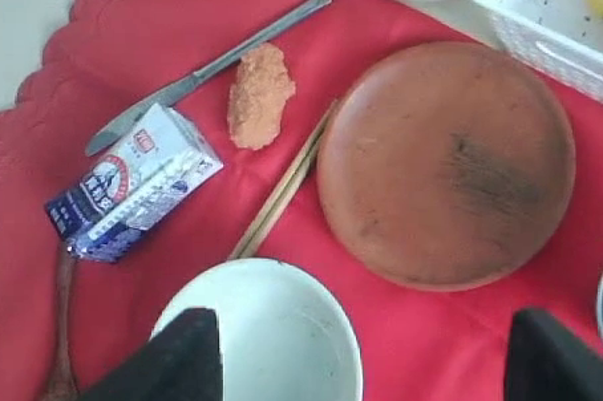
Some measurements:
Is the round brown plate at (445, 162) too wide for the fingers, given they open to 10 cm?
Answer: Yep.
Would the round brown plate at (445, 162) have to shift to the right or to the left to be centred horizontally in the shot?
Answer: left
